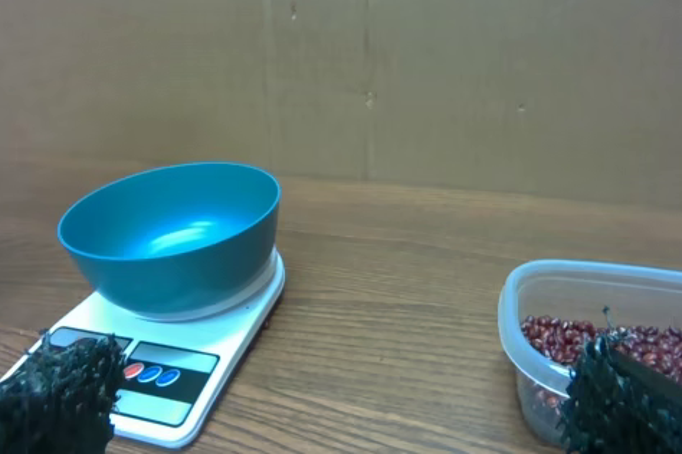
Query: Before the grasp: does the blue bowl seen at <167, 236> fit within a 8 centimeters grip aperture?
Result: no
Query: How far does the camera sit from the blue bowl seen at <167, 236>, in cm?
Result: Approximately 43.4 centimeters.
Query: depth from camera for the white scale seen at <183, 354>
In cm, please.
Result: Depth: 33.0 centimeters.
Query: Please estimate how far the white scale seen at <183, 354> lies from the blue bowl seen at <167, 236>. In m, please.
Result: Straight line: 0.137 meters.
